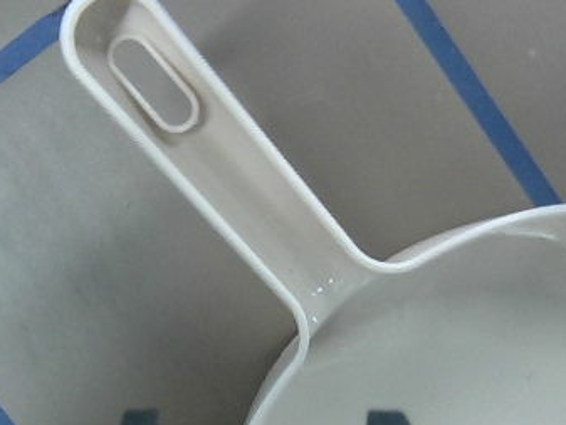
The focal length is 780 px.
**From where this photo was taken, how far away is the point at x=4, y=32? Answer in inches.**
The point at x=4, y=32 sits about 12.0 inches away.

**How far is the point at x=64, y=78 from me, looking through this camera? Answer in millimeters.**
Maybe 307 millimeters.

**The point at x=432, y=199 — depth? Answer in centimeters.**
It's about 32.4 centimeters away.

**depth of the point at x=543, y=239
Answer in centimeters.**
I'd estimate 32.5 centimeters.

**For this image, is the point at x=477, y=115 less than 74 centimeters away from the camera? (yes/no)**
yes

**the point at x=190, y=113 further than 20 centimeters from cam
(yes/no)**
yes

